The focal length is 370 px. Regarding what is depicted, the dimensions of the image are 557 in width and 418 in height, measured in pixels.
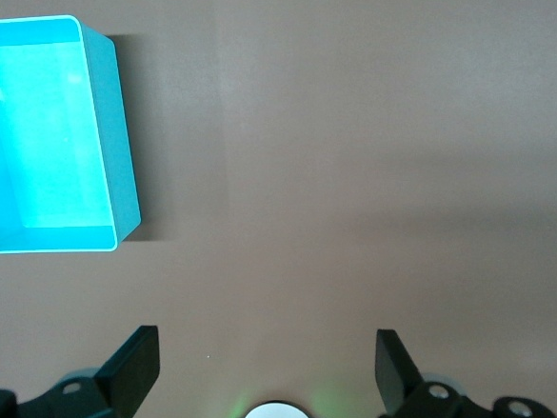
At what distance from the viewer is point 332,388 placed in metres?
0.70

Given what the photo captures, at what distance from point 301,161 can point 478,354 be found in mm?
478

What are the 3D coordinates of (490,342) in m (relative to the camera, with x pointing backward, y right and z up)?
(-0.646, 0.383, -0.240)

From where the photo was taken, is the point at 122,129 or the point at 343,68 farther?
the point at 122,129

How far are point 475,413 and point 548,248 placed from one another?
633 millimetres

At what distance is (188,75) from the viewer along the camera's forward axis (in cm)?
57.9

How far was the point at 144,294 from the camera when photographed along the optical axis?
2.248 feet

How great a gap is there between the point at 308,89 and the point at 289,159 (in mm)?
111

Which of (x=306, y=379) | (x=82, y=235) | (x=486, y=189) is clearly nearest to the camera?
(x=486, y=189)

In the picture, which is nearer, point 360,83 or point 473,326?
point 360,83

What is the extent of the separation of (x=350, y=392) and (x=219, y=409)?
0.868ft

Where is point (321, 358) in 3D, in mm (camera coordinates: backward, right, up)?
(-685, 81, -280)

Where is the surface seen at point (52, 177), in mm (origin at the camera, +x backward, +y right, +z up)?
(-647, -389, 54)

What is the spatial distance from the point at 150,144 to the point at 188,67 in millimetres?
139

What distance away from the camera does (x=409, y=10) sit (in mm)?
525

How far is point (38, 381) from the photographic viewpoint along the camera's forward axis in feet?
2.48

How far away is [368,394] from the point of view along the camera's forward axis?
69.7 cm

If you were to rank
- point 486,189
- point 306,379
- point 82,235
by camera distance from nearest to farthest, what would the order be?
1. point 486,189
2. point 82,235
3. point 306,379

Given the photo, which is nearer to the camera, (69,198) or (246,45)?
(246,45)

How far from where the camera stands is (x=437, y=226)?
1.973 feet

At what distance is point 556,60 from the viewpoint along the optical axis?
0.52m

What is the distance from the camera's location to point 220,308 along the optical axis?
0.68 meters

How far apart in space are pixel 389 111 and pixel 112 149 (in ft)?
1.39
